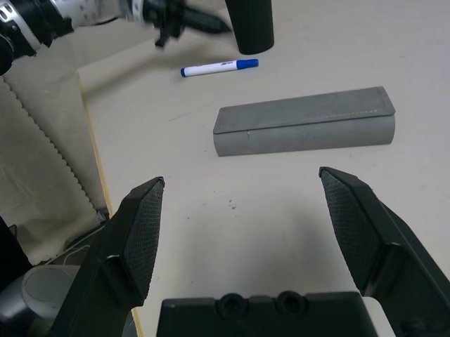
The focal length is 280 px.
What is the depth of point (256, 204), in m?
0.215
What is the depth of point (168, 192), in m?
0.245
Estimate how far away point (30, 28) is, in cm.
32.1
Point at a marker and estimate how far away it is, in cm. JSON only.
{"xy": [238, 64], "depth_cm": 39.0}
